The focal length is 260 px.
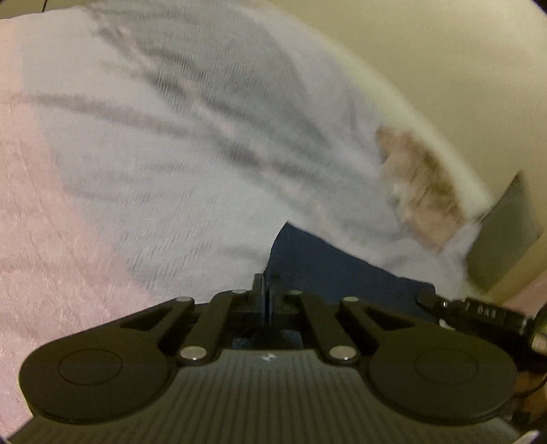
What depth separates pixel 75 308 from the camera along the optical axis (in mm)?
133

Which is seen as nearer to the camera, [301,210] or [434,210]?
[301,210]

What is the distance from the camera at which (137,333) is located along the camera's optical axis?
0.211 feet

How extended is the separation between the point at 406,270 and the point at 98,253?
42.7cm

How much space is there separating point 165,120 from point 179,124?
21 mm

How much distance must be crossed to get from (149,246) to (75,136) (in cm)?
16.6

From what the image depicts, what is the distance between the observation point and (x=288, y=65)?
1.746ft

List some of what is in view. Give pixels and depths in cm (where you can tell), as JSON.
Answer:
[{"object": "bed cover", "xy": [170, 154], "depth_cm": 28.1}, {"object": "grey pillow", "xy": [502, 232]}]

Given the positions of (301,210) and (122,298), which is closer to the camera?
(122,298)

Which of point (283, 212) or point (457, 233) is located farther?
point (457, 233)

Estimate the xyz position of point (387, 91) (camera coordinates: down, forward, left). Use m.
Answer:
(-0.460, 0.744, -0.403)

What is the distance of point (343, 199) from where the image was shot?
0.422m

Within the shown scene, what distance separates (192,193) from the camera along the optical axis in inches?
10.27

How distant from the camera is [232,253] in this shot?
9.35 inches

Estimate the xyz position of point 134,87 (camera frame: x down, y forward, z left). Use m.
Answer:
(-0.208, 0.313, 0.211)

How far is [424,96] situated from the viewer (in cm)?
74.8

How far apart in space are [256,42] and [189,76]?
213 millimetres

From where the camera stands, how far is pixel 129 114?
0.279 meters
